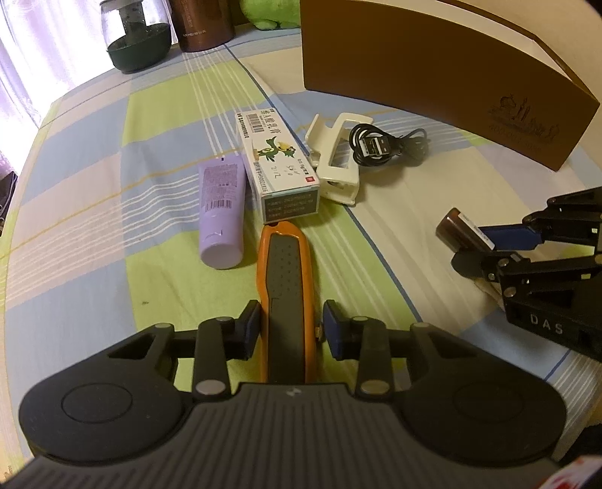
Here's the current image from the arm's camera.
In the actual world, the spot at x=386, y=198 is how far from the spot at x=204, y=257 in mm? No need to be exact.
Approximately 142 millimeters
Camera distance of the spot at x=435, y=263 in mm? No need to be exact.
Approximately 181 millimeters
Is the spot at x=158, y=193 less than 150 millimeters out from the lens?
No
